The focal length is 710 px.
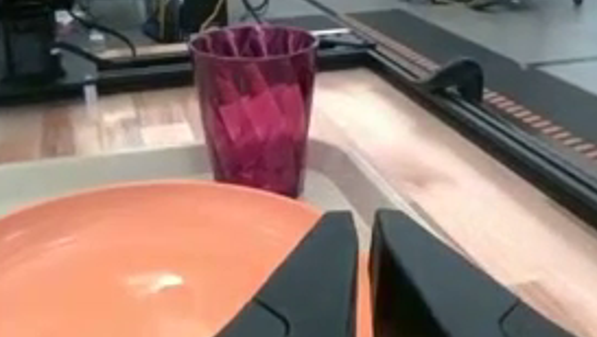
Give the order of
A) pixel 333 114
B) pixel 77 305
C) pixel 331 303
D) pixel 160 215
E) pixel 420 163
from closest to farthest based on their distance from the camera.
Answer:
pixel 331 303 < pixel 77 305 < pixel 160 215 < pixel 420 163 < pixel 333 114

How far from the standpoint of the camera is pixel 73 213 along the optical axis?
0.443m

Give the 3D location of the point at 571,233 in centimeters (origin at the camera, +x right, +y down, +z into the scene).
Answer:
(18.2, 4.3, 48.2)

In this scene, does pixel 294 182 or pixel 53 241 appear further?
pixel 294 182

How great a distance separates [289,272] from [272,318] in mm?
12

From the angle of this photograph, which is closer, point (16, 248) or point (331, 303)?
point (331, 303)

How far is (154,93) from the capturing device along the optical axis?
29.06 inches

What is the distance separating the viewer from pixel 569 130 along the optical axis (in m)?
3.226

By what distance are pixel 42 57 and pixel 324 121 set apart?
29.0 centimetres

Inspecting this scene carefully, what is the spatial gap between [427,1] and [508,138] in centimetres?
480.0

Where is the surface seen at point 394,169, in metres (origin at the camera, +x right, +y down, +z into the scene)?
(0.077, 0.000, 0.575)

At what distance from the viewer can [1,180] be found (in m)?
0.514

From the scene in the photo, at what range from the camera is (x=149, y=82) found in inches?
29.89

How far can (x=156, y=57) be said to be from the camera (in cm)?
79.3

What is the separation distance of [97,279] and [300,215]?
0.124m

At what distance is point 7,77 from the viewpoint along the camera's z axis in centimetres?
69.2

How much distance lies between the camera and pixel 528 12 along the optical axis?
5.121m

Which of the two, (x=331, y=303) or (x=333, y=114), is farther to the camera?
(x=333, y=114)

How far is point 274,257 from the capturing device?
16.63 inches

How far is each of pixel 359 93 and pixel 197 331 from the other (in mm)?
433

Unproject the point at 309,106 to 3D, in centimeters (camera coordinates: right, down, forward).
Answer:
(0.7, -4.4, 50.2)

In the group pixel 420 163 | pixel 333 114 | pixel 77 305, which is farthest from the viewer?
pixel 333 114

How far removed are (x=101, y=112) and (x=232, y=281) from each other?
33.6cm
